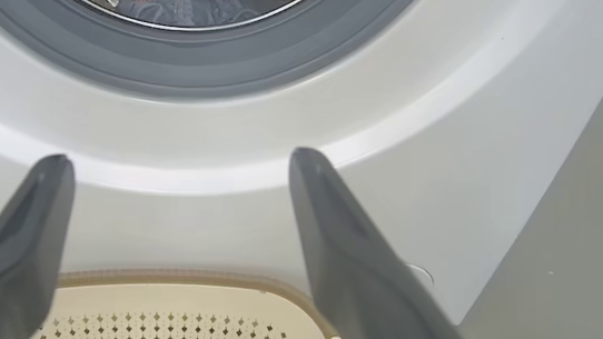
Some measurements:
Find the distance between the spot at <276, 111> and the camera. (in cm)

40.0

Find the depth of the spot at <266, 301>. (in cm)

47.2

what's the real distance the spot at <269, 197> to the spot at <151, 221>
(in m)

0.095

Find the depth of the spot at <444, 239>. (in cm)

51.0

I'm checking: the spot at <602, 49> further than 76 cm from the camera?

Nope

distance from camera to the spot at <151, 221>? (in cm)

43.3

